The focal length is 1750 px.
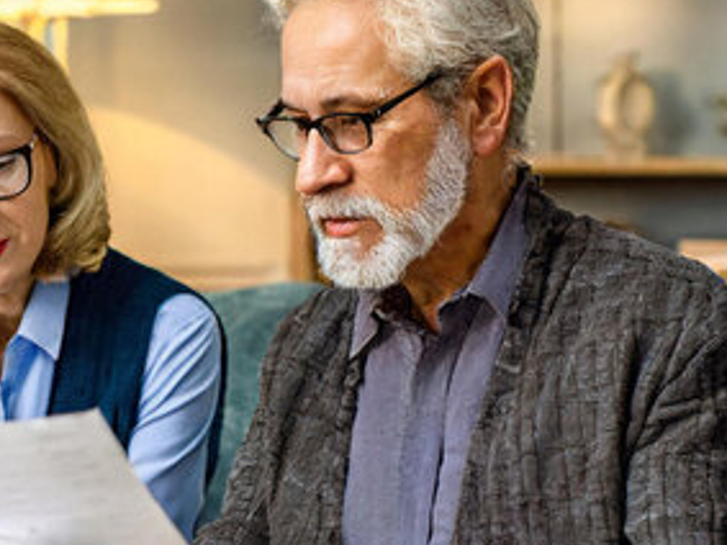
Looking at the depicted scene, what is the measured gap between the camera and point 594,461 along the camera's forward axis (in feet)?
4.56

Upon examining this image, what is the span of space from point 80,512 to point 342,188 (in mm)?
513

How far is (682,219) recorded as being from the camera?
4191 mm

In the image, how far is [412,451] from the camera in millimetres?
1528

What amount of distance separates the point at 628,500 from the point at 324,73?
0.43 m

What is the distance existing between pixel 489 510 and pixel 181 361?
0.42 meters

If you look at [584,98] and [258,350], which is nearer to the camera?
[258,350]

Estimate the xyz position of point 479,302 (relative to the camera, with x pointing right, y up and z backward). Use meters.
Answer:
(0.10, -0.03, -1.54)

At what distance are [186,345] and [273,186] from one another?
246 centimetres

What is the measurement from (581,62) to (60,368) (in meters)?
2.69

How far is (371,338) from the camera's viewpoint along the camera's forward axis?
62.3 inches

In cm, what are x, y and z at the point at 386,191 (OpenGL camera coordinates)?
(2, 7, -148)

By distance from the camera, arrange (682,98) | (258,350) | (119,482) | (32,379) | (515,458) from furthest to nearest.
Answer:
1. (682,98)
2. (258,350)
3. (32,379)
4. (515,458)
5. (119,482)

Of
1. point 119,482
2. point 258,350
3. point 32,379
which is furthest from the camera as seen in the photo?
point 258,350

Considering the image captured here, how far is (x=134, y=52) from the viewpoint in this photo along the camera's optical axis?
4.18 m

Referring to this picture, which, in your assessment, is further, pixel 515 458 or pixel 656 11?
pixel 656 11

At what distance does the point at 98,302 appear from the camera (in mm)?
1741

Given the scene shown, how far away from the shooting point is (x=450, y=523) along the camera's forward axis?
148cm

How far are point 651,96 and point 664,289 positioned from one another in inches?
106

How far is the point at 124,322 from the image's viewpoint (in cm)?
173

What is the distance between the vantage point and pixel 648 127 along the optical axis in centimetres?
405

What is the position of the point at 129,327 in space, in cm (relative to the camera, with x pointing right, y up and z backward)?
(-23, -5, -173)
